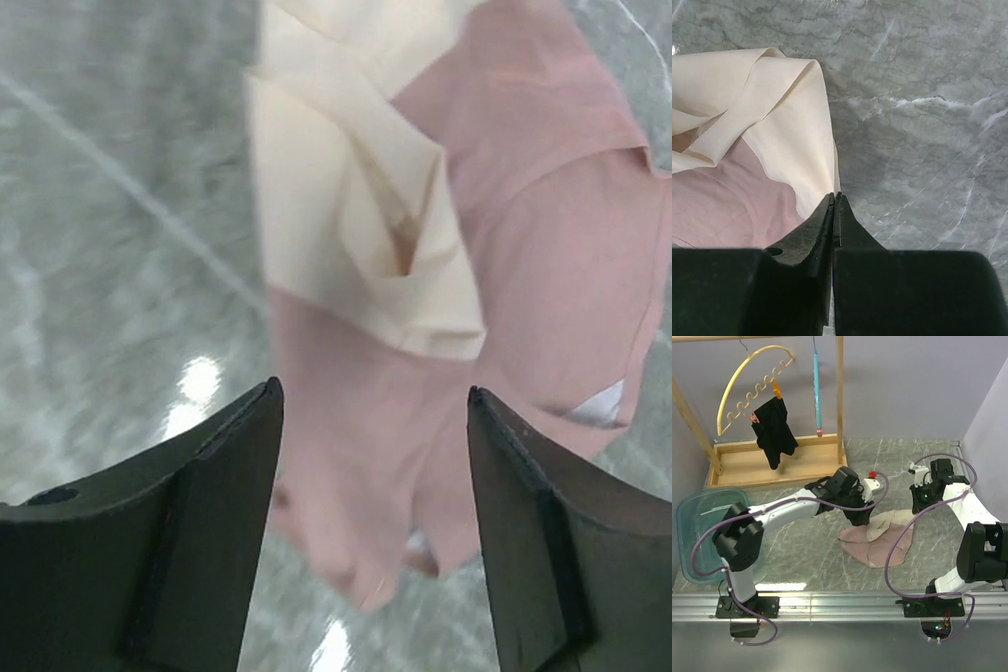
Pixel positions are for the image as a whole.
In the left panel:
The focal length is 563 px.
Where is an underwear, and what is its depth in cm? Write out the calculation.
Pixel: (513, 271)
Edges: (271, 300), (664, 276)
Size in pixels = √((664 − 271)² + (300 − 276)²) = 394 px
True size ≈ 19.5 cm
Depth = focal length × true size ÷ size in pixels = 563 × 19.5 ÷ 394 = 27.9 cm
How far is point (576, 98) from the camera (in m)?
0.27
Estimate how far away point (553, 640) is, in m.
0.07
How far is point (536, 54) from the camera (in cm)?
26.5
